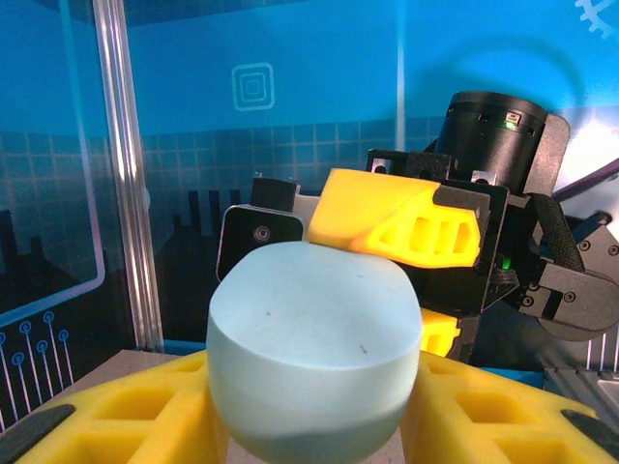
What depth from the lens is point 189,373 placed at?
0.072 m

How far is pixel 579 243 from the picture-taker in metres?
0.214

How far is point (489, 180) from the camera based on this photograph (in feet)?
0.513

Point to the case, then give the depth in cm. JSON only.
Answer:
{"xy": [314, 348], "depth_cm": 6.1}

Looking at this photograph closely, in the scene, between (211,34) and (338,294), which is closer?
(338,294)

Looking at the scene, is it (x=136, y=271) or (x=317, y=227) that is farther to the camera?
(x=136, y=271)

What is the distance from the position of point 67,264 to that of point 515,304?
642 millimetres

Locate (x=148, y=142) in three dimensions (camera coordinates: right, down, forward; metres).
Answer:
(-0.302, -0.167, 0.702)

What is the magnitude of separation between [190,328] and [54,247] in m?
0.292

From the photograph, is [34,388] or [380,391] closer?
[380,391]

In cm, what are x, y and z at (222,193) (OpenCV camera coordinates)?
(-15.8, -6.9, 68.7)

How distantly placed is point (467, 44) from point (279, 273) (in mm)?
598

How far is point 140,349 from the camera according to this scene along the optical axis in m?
0.754

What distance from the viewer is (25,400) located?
1.776 feet

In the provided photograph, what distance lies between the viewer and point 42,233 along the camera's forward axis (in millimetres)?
563

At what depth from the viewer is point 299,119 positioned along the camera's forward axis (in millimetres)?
629

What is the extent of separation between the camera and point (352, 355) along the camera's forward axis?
61 mm

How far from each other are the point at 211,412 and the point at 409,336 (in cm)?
3.9
